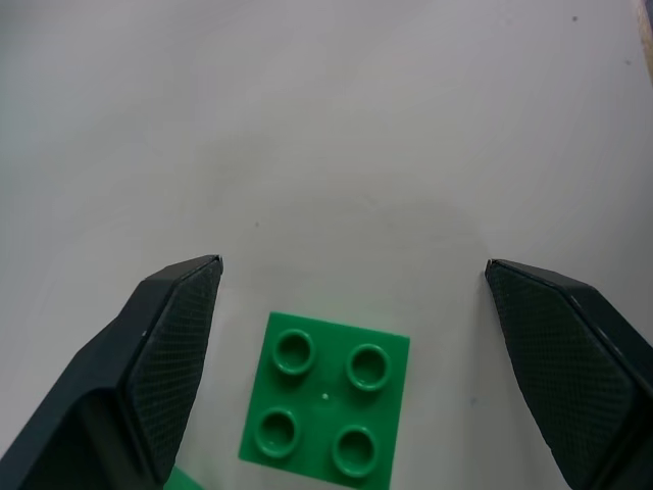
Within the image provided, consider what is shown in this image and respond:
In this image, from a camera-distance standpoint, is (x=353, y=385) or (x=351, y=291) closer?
(x=353, y=385)

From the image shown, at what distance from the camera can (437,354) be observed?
99 mm

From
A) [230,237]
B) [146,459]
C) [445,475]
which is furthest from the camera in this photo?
[230,237]

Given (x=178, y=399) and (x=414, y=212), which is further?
(x=414, y=212)

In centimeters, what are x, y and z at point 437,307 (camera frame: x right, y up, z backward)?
(2.8, -1.6, -10.2)

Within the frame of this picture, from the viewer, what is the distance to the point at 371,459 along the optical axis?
0.251 feet

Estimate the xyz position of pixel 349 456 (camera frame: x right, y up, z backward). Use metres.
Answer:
(0.004, -0.041, -0.078)

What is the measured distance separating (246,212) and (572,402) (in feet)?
0.295

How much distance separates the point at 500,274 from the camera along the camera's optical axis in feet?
0.303

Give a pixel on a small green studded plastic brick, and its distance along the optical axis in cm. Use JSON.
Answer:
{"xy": [324, 411], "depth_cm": 8.0}

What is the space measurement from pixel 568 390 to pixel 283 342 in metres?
0.055

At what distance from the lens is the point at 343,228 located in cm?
11.1

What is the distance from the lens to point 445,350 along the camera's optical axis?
0.099 metres

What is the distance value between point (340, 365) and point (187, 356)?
30 millimetres

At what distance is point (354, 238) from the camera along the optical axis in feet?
0.362

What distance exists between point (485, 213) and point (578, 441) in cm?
5.8

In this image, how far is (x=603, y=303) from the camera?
6.7 centimetres

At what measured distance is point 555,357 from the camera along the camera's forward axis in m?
0.075
